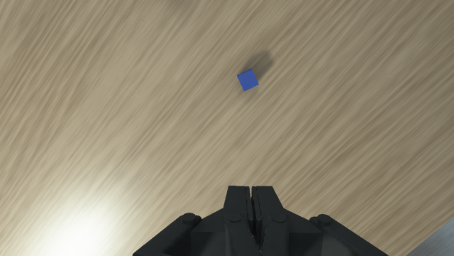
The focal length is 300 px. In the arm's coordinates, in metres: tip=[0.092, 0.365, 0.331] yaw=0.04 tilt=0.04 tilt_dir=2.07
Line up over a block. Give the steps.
Block: pixel (247, 80)
Spot straight below the gripper: (238, 89)
Offset right in the picture ≈ 0.013 m
Offset up in the picture ≈ 0.016 m
Picture right, in the arm's axes = (cos(yaw), sin(yaw)) = (cos(0.04), sin(0.04)) = (0.999, 0.040)
Picture up, in the arm's axes = (-sin(yaw), cos(yaw)) = (-0.040, 0.999)
Move = offset right · picture right + offset up · picture up = 0.013 · (0.999, 0.040) + 0.016 · (-0.040, 0.999) = (0.012, 0.017) m
New position = tip + move = (0.092, 0.365) + (0.012, 0.017) = (0.104, 0.382) m
Length of the move = √(0.012² + 0.017²) = 0.021 m
Already lined up (within 0.02 m)? 0.021 ≥ 0.02, so no
